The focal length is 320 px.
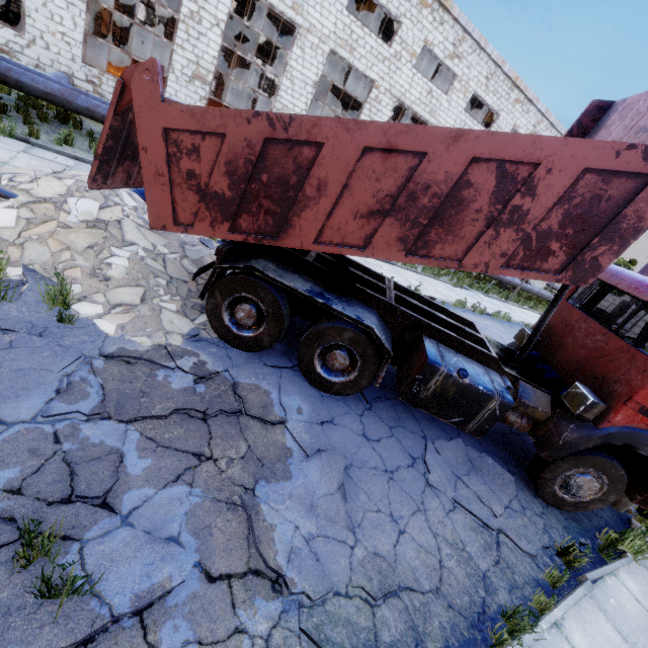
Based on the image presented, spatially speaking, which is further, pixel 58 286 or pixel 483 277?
pixel 483 277

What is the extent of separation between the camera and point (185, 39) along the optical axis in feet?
43.0

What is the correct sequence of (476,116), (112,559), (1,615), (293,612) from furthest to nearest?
(476,116) → (293,612) → (112,559) → (1,615)

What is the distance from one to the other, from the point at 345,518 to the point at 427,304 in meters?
4.19

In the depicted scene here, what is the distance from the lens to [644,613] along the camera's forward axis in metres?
4.45

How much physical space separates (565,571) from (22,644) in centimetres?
544

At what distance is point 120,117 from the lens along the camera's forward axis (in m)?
4.02

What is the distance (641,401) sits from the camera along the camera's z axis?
434 centimetres

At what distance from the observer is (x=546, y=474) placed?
516cm

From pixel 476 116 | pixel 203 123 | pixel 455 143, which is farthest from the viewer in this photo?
pixel 476 116

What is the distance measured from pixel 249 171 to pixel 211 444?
322 centimetres

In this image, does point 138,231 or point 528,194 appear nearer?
point 528,194

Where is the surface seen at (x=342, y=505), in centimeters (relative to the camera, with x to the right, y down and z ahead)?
(21, 207, 369)

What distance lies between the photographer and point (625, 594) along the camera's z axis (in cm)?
457

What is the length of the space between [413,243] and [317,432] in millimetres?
2801

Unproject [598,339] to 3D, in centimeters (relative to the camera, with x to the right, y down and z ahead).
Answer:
(445, 25, 525)

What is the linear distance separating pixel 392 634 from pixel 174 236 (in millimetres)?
6726

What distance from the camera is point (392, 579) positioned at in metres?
3.25

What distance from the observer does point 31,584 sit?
7.23 feet

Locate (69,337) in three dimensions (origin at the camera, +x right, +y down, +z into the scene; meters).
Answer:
(-3.16, 0.17, 4.02)

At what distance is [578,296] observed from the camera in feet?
107

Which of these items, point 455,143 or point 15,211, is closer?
point 455,143

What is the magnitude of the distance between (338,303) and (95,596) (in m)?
3.79
